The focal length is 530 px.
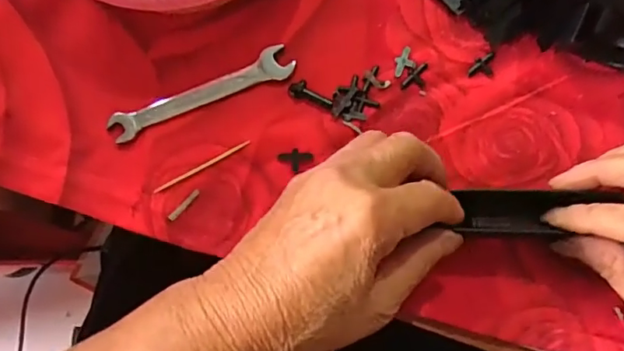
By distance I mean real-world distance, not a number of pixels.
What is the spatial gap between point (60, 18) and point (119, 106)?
2.78 inches

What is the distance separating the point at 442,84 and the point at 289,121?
3.80 inches

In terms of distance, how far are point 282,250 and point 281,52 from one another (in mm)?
147

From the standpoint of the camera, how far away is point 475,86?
1.047 feet

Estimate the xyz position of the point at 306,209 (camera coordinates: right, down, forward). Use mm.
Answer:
(-2, 15, 234)

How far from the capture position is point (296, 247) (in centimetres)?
22.9

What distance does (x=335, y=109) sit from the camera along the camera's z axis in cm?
31.9

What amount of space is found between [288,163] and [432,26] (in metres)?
0.126

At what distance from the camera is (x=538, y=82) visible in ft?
1.044

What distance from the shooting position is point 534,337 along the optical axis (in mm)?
287

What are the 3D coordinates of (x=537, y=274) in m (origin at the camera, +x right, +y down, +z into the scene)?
(0.128, 0.056, 0.297)

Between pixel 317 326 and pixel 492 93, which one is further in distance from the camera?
pixel 492 93

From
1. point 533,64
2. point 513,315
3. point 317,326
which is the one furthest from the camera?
point 533,64

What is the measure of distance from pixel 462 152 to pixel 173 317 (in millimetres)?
188

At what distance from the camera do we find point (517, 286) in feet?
0.969

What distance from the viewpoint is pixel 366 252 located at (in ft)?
0.726

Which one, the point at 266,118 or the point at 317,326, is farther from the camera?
the point at 266,118

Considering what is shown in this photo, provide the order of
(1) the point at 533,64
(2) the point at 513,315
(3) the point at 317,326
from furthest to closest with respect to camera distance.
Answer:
(1) the point at 533,64, (2) the point at 513,315, (3) the point at 317,326

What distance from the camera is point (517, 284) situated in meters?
0.296

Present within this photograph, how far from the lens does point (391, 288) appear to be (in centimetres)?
24.6

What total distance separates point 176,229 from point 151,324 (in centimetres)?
8.8

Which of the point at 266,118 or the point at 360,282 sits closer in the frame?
the point at 360,282

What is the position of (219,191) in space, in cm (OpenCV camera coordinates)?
(-5.4, 1.0, 30.8)
